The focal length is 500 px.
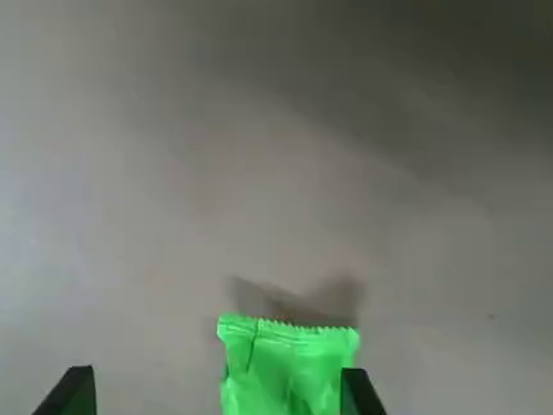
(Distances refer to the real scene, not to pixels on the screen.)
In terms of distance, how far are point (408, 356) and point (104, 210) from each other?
0.149 m

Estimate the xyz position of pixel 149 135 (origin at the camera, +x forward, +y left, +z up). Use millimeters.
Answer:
(222, 58, 33)

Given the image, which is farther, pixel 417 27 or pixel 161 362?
pixel 161 362

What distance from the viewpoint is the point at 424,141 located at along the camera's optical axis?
0.652 feet

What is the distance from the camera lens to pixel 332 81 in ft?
0.670

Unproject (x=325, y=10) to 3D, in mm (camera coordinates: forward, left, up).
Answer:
(203, -20, 80)

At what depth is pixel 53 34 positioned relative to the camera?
229 millimetres

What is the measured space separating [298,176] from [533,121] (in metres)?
0.091

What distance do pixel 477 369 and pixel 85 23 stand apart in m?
0.226

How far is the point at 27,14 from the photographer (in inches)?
9.10

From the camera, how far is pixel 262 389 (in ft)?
0.613

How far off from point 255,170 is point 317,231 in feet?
0.121

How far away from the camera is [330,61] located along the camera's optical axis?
204 mm

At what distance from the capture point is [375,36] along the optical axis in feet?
0.657

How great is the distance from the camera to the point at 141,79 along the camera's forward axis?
0.726 feet

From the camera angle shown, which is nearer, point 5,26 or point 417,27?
point 417,27

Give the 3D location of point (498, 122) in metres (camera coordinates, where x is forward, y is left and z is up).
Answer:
(0.193, -0.084, 0.032)

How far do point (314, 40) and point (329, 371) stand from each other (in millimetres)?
132

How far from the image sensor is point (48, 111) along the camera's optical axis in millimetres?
232

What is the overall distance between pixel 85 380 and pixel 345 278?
11.3 cm

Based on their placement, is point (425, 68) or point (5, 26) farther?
point (5, 26)
